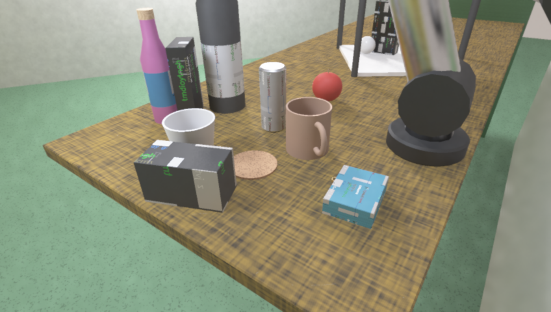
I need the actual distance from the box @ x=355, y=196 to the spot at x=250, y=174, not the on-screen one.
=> 7.2 inches
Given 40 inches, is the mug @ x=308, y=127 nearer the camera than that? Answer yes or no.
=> yes
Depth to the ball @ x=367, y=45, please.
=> 42.8 inches
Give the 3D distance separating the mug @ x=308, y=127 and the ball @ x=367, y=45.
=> 26.3 inches
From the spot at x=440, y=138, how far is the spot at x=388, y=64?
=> 20.7 inches
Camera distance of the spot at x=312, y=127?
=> 21.9 inches
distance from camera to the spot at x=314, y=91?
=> 31.3 inches
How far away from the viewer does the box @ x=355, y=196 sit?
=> 18.1 inches
